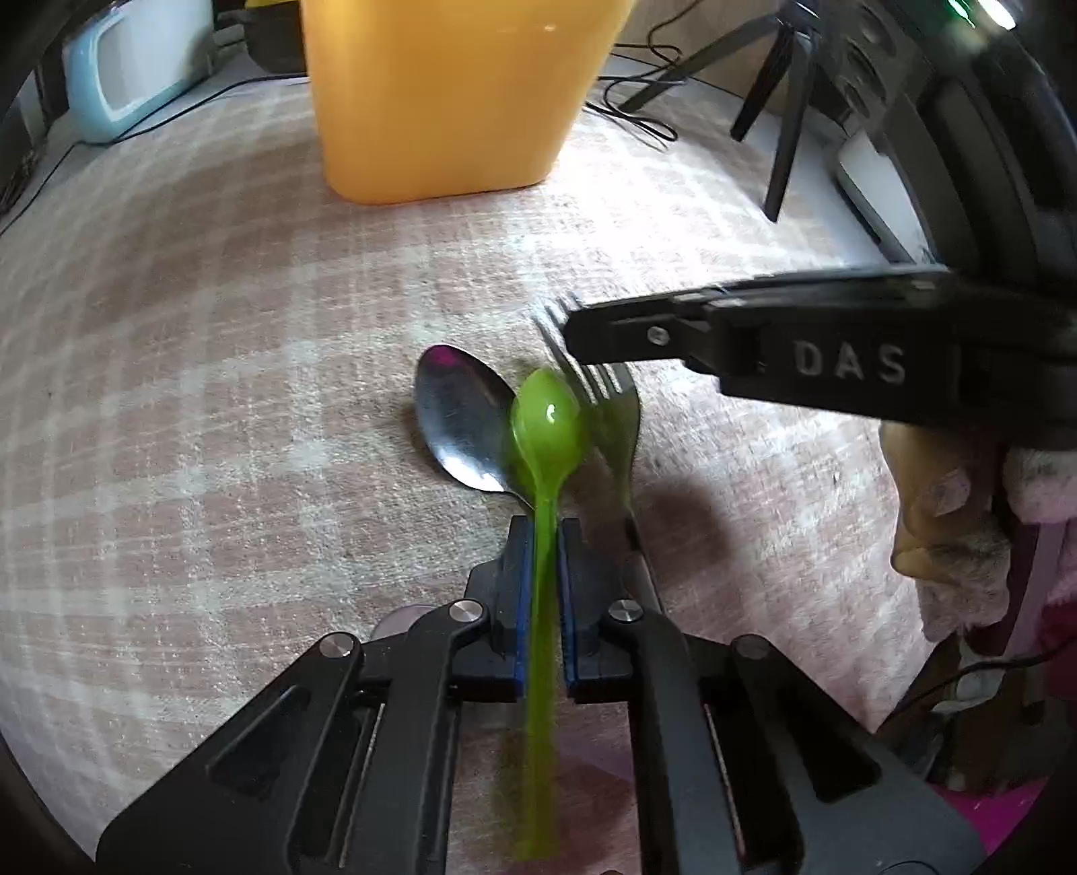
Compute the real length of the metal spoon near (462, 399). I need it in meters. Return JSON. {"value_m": 0.046}
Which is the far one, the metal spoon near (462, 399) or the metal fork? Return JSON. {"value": "metal fork"}
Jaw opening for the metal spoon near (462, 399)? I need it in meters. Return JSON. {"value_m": 0.028}
